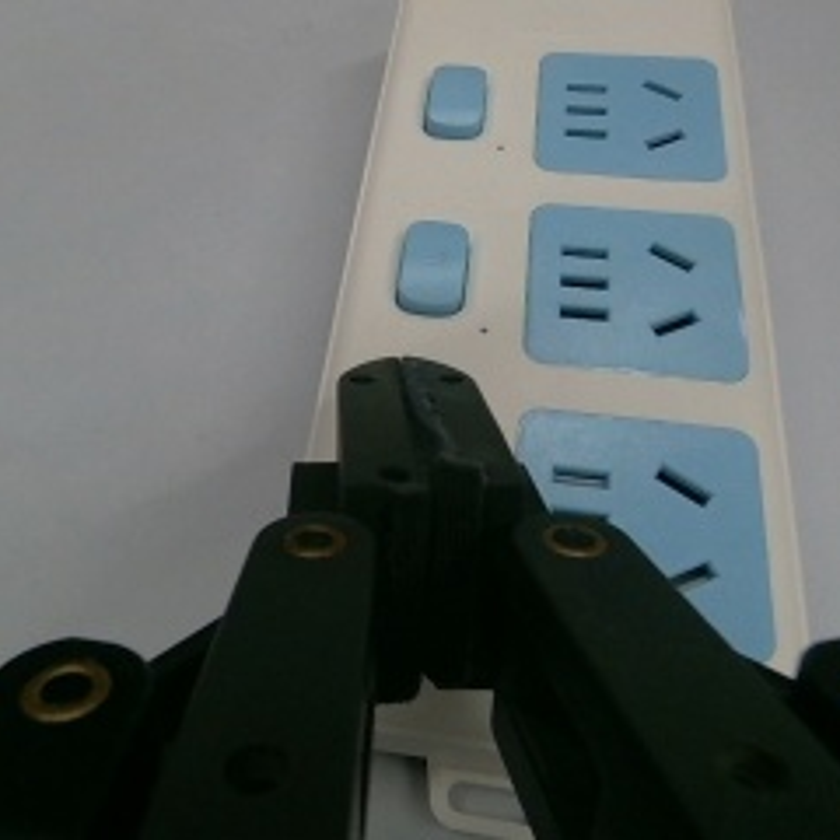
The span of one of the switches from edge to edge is 1cm.
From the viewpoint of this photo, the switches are 13cm away.
